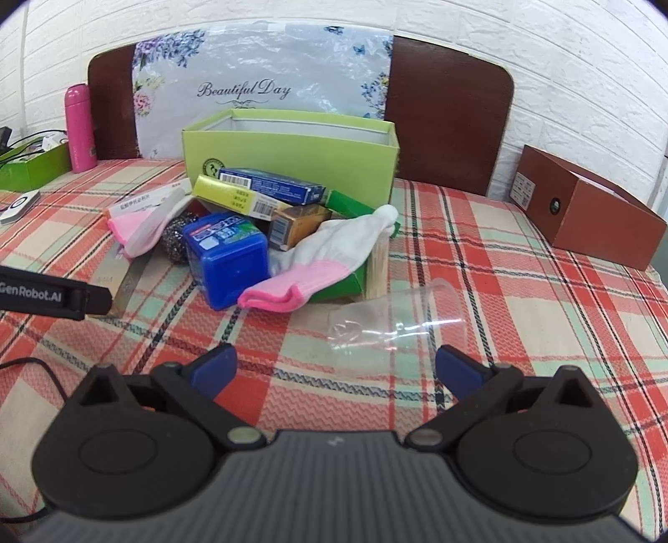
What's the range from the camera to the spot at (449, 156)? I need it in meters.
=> 0.472
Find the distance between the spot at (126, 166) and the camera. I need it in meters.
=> 0.472
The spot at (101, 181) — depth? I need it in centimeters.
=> 41.2
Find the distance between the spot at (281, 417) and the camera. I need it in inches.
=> 6.6
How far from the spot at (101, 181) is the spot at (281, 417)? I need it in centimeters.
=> 50.7
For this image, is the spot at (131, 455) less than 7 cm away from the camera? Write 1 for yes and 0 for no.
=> 1
